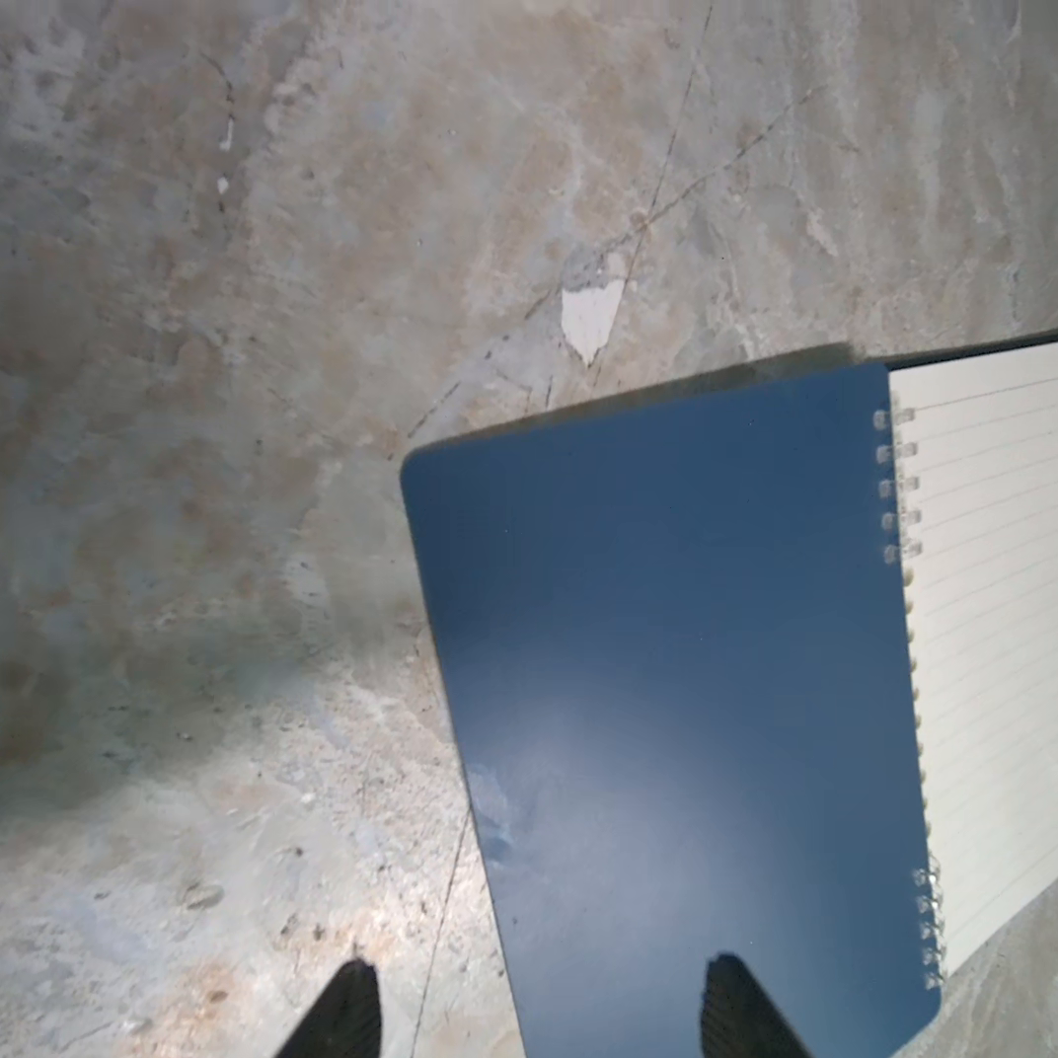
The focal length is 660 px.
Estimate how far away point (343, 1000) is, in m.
0.083
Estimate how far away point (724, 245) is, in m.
0.176
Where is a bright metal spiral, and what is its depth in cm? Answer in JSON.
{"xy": [894, 484], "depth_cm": 21.5}
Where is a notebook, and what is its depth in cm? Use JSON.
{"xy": [733, 697], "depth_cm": 18.8}
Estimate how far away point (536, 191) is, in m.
0.149
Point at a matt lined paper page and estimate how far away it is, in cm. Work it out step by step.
Position in the image: (1030, 615)
Endpoints: (1005, 351), (1031, 899)
Span in the image = √((1031 - 1005)² + (899 - 351)²) = 549 px
Real span ≈ 21.3 cm
Distance from the camera = focal length × real span / span in the image = 660 × 21.3 / 549 = 25.6 cm
